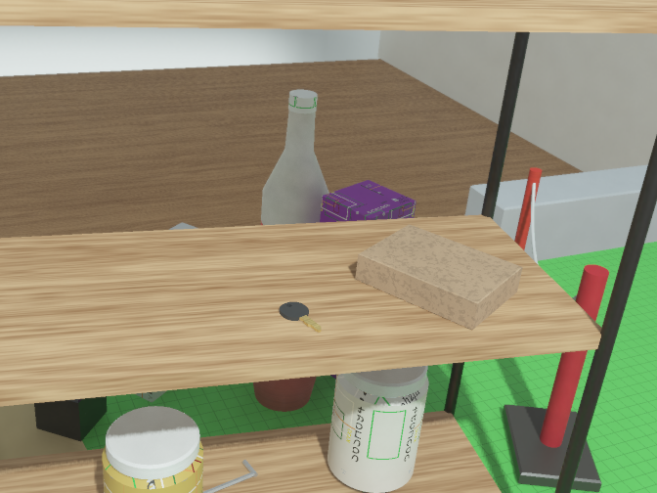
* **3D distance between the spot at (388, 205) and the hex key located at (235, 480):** 0.31 metres.
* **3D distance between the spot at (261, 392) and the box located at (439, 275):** 0.33 metres.
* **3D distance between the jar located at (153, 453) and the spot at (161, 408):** 0.06 metres.
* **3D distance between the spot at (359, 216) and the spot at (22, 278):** 0.35 metres.
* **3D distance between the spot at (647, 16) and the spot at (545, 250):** 1.30 metres.
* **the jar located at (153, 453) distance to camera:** 0.65 metres.
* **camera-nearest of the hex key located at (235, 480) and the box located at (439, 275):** The box.
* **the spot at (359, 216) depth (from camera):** 0.84 metres.
